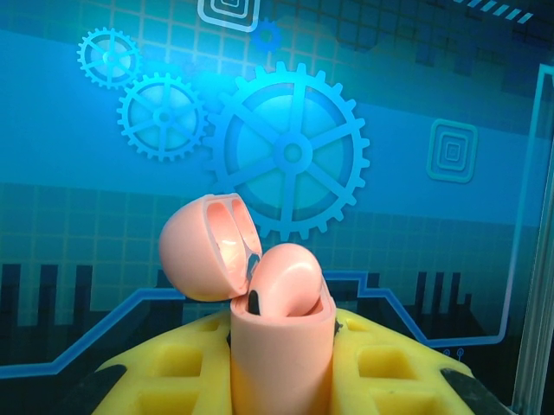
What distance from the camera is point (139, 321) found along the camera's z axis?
499 mm

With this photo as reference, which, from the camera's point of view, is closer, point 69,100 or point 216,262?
point 216,262

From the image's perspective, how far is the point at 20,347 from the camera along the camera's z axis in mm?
453

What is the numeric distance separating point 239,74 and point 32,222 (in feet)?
1.175

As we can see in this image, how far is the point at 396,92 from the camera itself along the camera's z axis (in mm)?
605

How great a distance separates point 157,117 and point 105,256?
0.214m

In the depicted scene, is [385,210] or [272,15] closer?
[272,15]

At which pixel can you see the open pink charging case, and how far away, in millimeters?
(281,345), 63 millimeters

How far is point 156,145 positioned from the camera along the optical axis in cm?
48.8

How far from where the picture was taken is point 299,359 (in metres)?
0.065

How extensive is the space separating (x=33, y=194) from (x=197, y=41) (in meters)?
0.313

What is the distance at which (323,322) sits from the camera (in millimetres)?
66

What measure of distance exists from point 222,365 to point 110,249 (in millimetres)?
472

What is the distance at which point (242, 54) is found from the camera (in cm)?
51.5

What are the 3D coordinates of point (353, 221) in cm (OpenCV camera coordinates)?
(13.6, 2.6, 60.1)

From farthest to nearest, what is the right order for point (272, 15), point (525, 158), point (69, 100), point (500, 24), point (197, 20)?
point (525, 158)
point (500, 24)
point (272, 15)
point (197, 20)
point (69, 100)

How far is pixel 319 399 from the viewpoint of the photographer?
0.191 feet

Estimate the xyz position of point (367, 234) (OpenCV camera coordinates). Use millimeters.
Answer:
(164, 50, 611)
